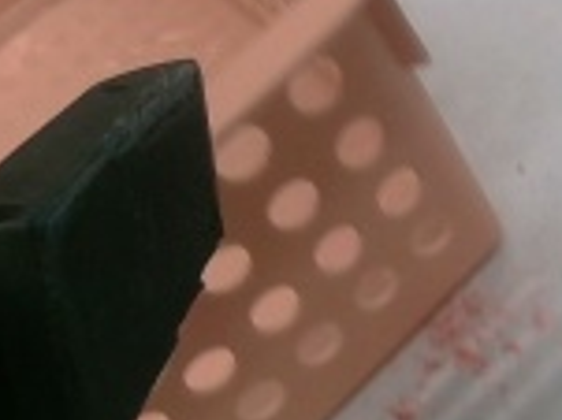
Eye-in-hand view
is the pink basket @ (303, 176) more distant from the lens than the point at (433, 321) Nope
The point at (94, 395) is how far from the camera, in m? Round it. 0.08 meters
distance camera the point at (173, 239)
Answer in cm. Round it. 9 centimeters
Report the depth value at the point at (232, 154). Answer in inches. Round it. 5 inches
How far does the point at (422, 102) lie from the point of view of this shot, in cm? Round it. 14 centimeters
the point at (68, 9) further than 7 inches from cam Yep
